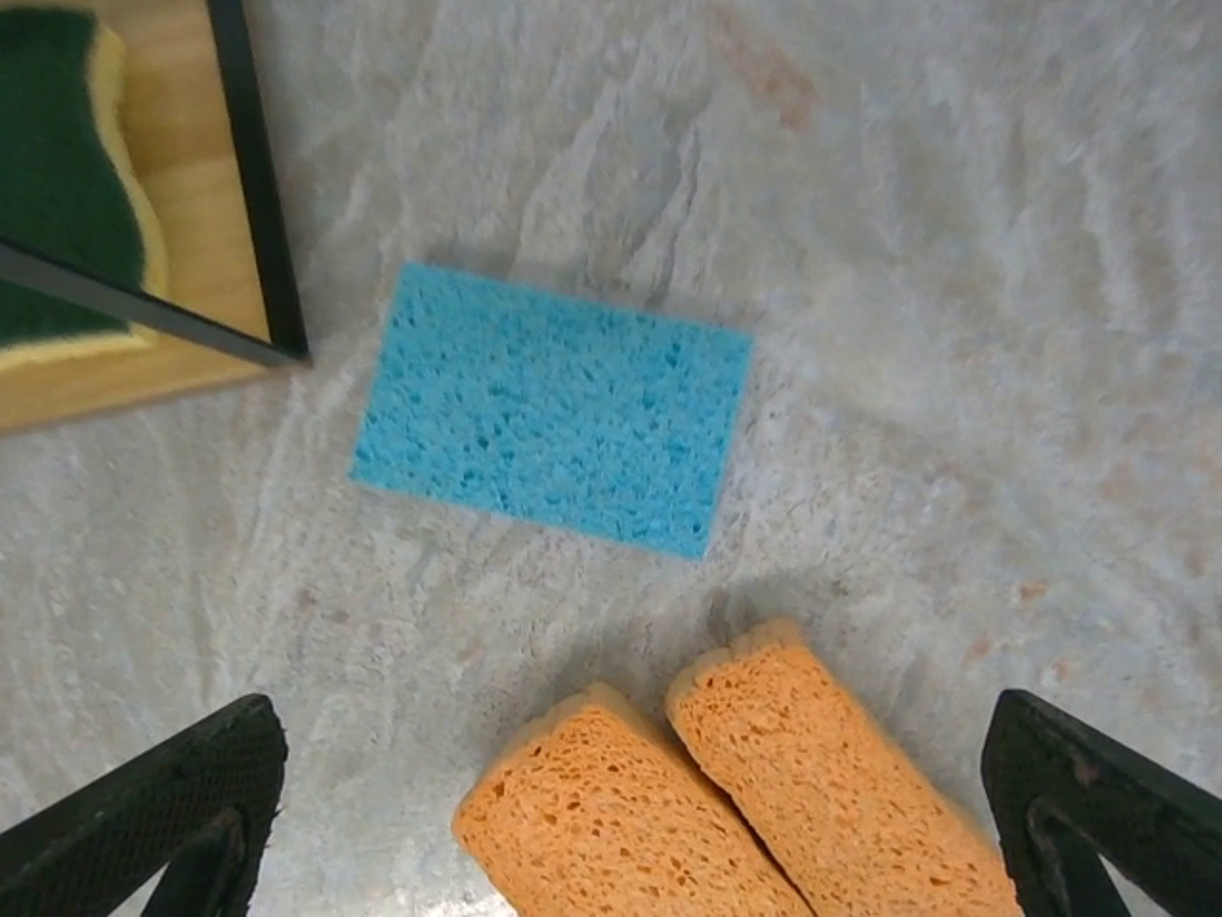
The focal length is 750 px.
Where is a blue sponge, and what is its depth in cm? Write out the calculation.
Pixel: (537, 405)
Edge pixels: (378, 368), (726, 447)
Apparent size = sqrt((726 - 378)**2 + (447 - 368)**2) = 357 px
Physical size ~ 11.8 cm
Distance from the camera = focal length * physical size / apparent size = 750 * 11.8 / 357 = 24.8 cm
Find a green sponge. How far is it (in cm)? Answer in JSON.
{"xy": [73, 201], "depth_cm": 23.3}
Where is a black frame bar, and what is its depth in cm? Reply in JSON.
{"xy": [27, 268], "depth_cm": 14.5}
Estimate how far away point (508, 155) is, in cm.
26.6
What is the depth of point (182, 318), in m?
0.186
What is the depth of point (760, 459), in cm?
25.7
